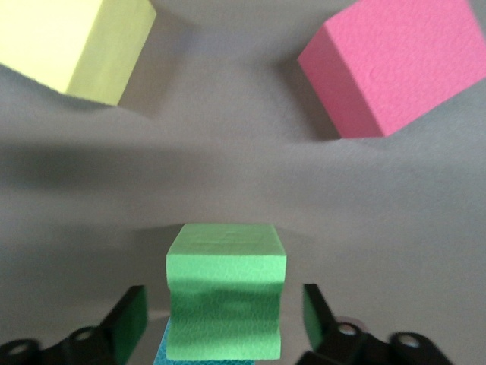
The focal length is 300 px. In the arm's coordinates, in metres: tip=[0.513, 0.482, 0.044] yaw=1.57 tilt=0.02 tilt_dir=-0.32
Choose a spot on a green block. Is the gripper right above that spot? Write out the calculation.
Green block: at (225, 297)
Spot straight below the gripper: (225, 290)
Offset right in the image ≈ 0.001 m
Offset up in the image ≈ 0.006 m, after correcting for the viewing angle (in raw pixels, the point is below the landing spot)
Image right, in the arm's axes = (cos(yaw), sin(yaw)) = (cos(1.57), sin(1.57)) = (0.001, 1.000)
Image up, in the arm's axes = (-sin(yaw), cos(yaw)) = (-1.000, 0.001)
Move = offset right × image right + offset up × image up = 0.001 × (0.001, 1.000) + 0.006 × (-1.000, 0.001) = (-0.006, 0.001) m
New position = tip + move = (0.513, 0.482) + (-0.006, 0.001) = (0.507, 0.483) m
Length of the move = √((-0.006)² + 0.001²) = 0.006 m
Lined up (within 0.02 m)? 0.006 < 0.02, so yes
